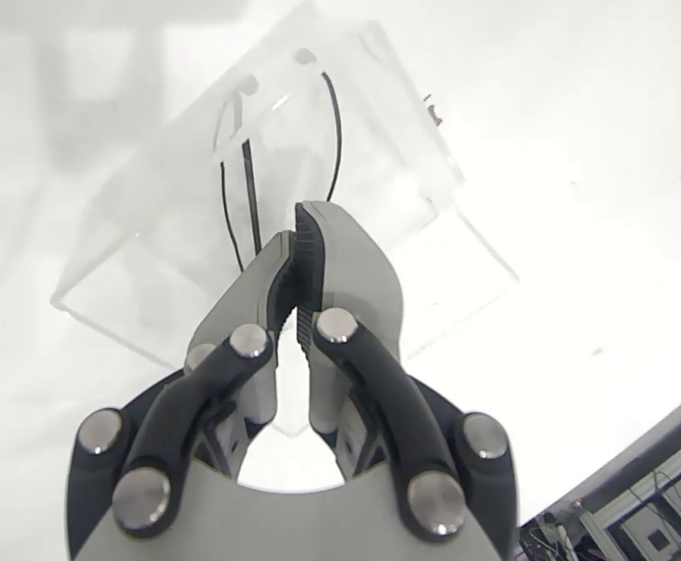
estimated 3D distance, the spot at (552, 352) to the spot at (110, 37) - 27 cm
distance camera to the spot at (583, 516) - 278 cm
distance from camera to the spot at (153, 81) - 10 cm
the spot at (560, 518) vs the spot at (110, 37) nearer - the spot at (110, 37)
